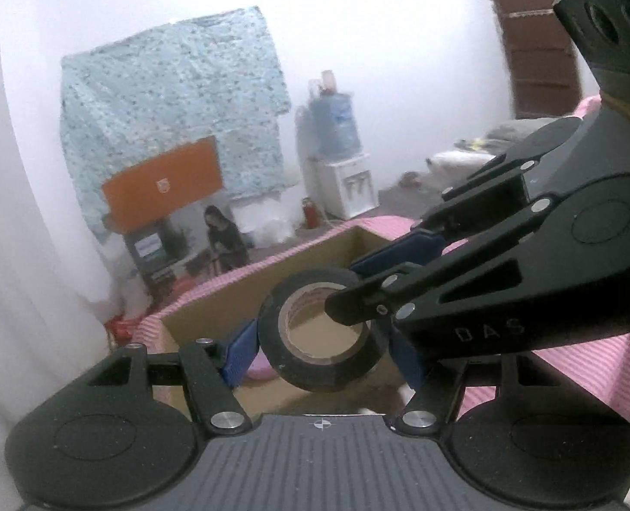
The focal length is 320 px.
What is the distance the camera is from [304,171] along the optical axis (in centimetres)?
191.0

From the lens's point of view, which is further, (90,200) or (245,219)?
(245,219)

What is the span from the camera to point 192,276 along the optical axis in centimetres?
117.2

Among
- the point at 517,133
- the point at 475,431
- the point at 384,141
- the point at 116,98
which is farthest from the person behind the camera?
the point at 384,141

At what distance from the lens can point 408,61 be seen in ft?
6.230

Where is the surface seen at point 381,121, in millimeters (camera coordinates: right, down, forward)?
(431, -878, 1979)

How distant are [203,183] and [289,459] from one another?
114.6 cm

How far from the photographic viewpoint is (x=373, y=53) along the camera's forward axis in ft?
5.860

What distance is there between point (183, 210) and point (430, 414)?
1.149 m

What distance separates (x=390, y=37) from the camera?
1789mm

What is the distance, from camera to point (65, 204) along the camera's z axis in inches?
48.04

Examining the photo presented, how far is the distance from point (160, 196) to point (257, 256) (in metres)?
0.770

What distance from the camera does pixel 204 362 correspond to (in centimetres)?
9.1

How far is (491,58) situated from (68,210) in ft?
10.768

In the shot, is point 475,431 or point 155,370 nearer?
point 475,431

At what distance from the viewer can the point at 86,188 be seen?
1419mm

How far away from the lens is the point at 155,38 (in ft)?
4.201

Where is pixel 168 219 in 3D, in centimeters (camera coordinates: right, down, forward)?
(-51.8, -12.7, 106.1)

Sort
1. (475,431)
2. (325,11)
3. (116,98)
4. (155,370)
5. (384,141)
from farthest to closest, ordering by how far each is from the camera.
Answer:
(384,141) > (325,11) > (116,98) > (155,370) > (475,431)

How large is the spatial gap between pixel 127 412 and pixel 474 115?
2.849m

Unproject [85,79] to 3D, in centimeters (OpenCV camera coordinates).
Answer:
(-121.7, -91.7, 120.0)

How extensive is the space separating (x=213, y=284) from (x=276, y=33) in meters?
1.638

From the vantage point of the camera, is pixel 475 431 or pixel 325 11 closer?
pixel 475 431
